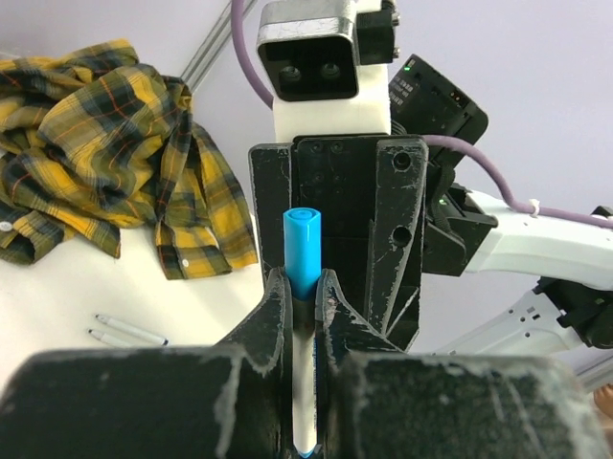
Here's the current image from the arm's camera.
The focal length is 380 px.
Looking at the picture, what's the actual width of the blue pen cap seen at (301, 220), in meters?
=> 0.012 meters
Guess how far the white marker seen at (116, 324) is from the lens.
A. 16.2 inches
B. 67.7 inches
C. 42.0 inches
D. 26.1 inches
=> A
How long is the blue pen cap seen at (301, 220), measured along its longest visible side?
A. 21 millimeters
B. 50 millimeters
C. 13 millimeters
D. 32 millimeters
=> D
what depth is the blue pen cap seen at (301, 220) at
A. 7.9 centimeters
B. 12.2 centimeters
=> B
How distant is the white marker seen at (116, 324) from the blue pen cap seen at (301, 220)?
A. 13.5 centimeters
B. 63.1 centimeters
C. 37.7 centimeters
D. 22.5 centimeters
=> C
